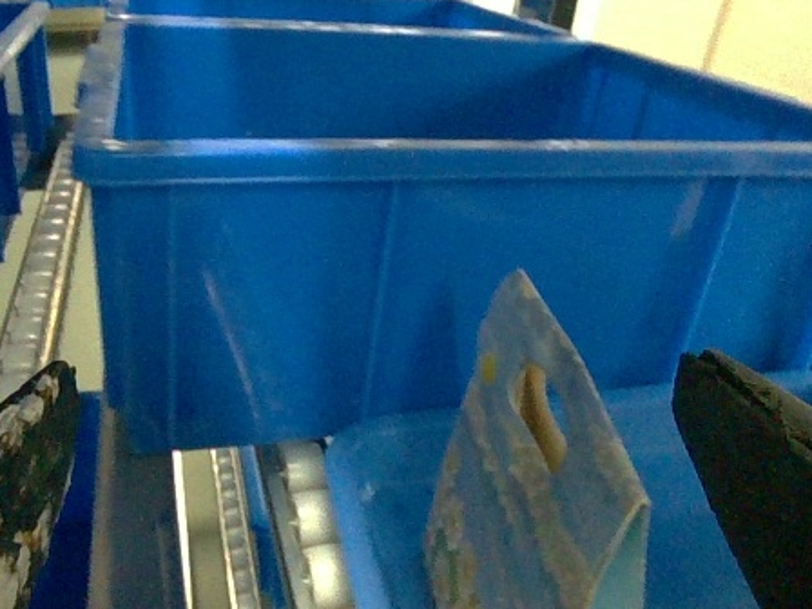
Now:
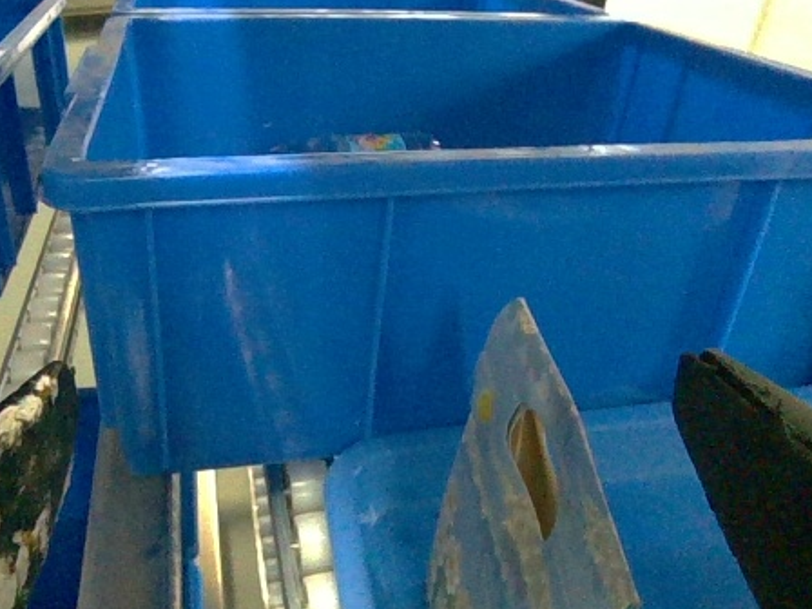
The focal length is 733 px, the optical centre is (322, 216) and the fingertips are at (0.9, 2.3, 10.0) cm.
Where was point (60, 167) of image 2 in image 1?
[88, 144]
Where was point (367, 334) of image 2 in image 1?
[368, 316]
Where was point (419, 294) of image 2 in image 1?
[417, 278]
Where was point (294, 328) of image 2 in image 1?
[300, 309]
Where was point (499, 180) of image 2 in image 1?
[492, 168]
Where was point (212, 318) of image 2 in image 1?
[225, 295]
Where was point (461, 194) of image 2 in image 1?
[458, 181]
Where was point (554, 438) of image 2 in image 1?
[558, 386]
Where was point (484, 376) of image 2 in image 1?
[487, 340]
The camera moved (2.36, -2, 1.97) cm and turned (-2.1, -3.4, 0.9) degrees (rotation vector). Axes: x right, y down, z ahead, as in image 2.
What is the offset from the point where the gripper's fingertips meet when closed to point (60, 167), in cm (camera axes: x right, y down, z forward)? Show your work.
Same point in image 1: (88, 144)
Lens distortion: small
With the camera's turn undone = (88, 144) rotated by (2.1, 3.4, -0.9) degrees = (133, 122)
Disparity in x = 133 − 60 = 73 px
Pixels from centre = 133 − 322 = -189 px
Depth = (focal length × move right − pixels from centre × move ahead) ÷ disparity = (733 × 2.36 − (-189) × 1.97) ÷ 73 = (1729.88 − (-372.33)) ÷ 73 = 2102.21 ÷ 73 = 28.8 cm
Right of the camera = (x − centre x) × depth ÷ focal length = (60 − 322) × 28.8 ÷ 733 = -10.3 cm
Down from the camera = (y − centre y) × depth ÷ focal length = (167 − 216) × 28.8 ÷ 733 = -1.9 cm
Offset = (right, down, depth) − fingertips = (-10.3, -1.9, 28.8) − (0.9, 2.3, 10.0) = (-11.2, -4.2, 18.8) cm
Between the fingers? no
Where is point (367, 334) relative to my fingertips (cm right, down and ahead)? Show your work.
Same point in image 1: (368, 316)
Lens distortion: small
With the camera's turn undone = (368, 316) rotated by (2.1, 3.4, -0.9) degrees = (413, 288)
Disparity in x = 413 − 367 = 46 px
Pixels from centre = 413 − 322 = 91 px
Depth = (focal length × move right − pixels from centre × move ahead) ÷ disparity = (733 × 2.36 − 91 × 1.97) ÷ 46 = (1729.88 − 179.27) ÷ 46 = 1550.61 ÷ 46 = 33.7 cm
Right of the camera = (x − centre x) × depth ÷ focal length = (367 − 322) × 33.7 ÷ 733 = 2.1 cm
Down from the camera = (y − centre y) × depth ÷ focal length = (334 − 216) × 33.7 ÷ 733 = 5.4 cm
Offset = (right, down, depth) − fingertips = (2.1, 5.4, 33.7) − (0.9, 2.3, 10.0) = (1.2, 3.1, 23.7) cm
Between the fingers? no
